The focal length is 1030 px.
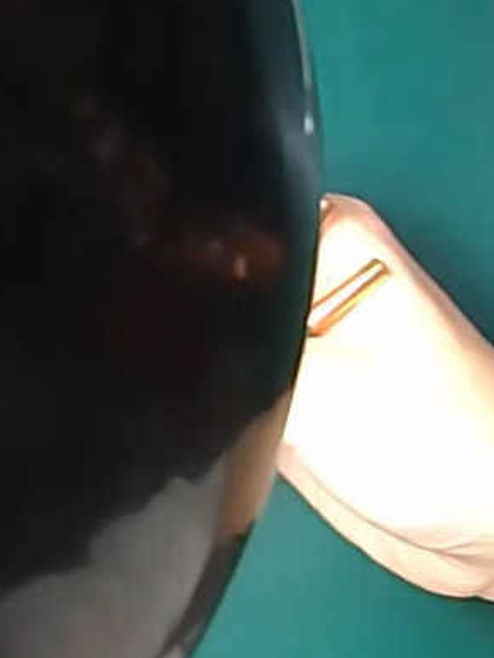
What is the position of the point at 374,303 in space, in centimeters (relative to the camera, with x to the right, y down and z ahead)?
(2.5, -0.5, 19.8)

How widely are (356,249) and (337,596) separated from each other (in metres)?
0.111

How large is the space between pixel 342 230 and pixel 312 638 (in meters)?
0.122

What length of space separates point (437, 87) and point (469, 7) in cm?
2.4

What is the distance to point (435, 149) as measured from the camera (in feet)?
0.924

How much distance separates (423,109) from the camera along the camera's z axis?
0.281 meters

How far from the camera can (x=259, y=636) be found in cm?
27.1

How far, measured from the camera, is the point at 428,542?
19.9 cm

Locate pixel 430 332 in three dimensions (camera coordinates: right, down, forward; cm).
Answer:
(3.5, 0.1, 19.7)

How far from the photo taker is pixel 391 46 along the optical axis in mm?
280

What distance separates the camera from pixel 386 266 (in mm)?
199

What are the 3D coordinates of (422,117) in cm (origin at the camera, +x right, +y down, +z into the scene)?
(4.8, -5.8, 28.1)

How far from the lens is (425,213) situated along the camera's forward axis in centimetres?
28.2

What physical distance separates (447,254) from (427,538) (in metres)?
0.106

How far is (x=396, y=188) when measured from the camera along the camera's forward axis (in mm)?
281

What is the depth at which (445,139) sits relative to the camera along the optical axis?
0.282m
